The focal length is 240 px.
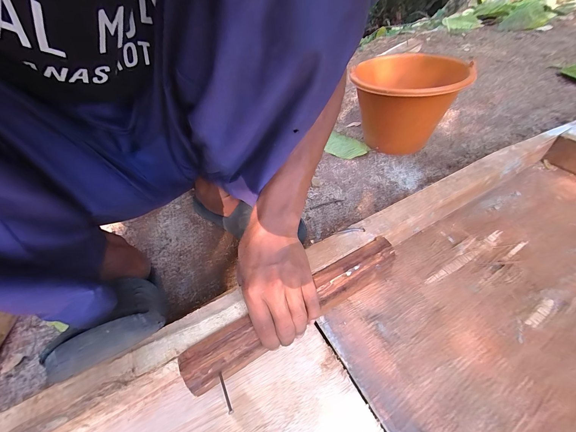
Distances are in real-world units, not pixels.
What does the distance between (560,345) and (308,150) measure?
0.366 meters

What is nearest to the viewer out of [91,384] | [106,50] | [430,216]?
[106,50]

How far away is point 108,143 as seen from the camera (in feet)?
0.980

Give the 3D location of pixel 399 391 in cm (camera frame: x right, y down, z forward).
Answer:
(12.0, 18.8, 26.2)

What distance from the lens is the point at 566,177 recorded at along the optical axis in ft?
1.557

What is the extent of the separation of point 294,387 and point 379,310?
0.139 metres

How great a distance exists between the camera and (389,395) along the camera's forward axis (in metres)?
0.260

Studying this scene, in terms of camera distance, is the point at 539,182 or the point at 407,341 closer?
the point at 407,341

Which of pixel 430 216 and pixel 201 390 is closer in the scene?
pixel 201 390

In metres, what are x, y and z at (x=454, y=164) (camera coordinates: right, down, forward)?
(0.383, -0.119, 0.560)

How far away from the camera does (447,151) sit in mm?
598

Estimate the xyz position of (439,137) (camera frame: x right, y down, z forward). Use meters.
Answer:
(0.395, -0.206, 0.639)

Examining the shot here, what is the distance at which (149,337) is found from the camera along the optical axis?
26.9 cm

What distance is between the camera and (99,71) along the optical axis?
0.642ft

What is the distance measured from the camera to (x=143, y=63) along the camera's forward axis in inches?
8.78

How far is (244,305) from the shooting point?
288 millimetres

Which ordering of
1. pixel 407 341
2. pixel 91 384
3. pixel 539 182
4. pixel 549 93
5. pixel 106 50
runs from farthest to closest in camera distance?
1. pixel 549 93
2. pixel 539 182
3. pixel 407 341
4. pixel 91 384
5. pixel 106 50

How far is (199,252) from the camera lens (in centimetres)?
46.6

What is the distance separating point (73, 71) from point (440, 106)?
61.2 centimetres

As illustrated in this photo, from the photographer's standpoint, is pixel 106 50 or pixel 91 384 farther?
pixel 91 384

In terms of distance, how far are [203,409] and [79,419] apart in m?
0.117

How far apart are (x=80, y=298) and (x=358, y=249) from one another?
0.997 feet

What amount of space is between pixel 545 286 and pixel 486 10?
2.203m
